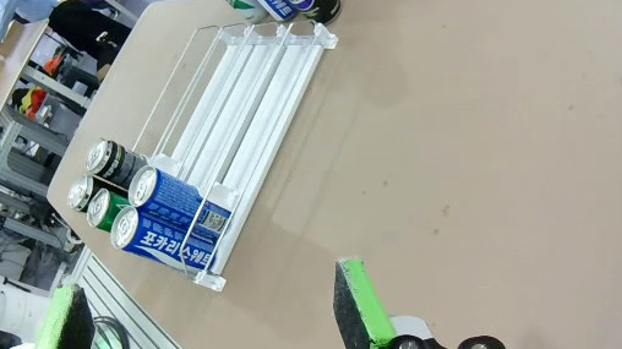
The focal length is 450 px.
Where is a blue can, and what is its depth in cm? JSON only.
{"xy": [149, 236], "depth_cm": 49.8}
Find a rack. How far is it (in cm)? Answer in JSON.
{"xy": [221, 123], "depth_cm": 68.9}
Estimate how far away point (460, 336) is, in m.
0.342
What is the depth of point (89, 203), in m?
0.579
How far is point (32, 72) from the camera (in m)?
2.351
